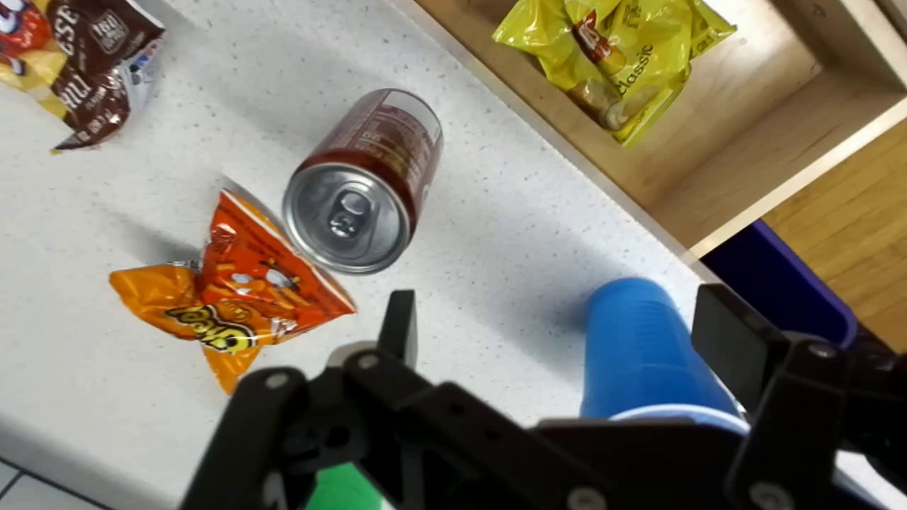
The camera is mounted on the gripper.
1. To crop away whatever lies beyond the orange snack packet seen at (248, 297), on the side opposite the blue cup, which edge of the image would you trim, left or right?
left
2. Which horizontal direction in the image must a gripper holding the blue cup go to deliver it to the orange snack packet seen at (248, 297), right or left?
left
